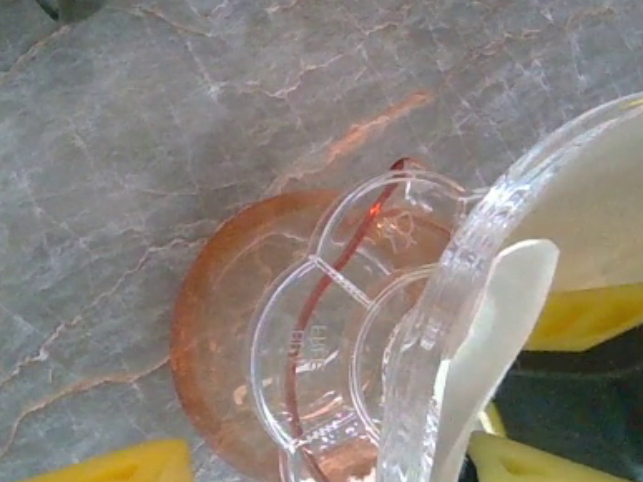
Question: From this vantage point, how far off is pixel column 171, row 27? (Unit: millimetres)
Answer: 231 mm.

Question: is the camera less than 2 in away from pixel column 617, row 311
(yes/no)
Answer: No.

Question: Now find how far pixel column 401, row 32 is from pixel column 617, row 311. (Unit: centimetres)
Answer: 19 cm.

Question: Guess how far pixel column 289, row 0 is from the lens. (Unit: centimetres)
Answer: 25 cm.

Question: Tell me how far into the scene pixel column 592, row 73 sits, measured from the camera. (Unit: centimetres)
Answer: 30 cm.

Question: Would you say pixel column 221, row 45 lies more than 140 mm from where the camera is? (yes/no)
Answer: Yes.

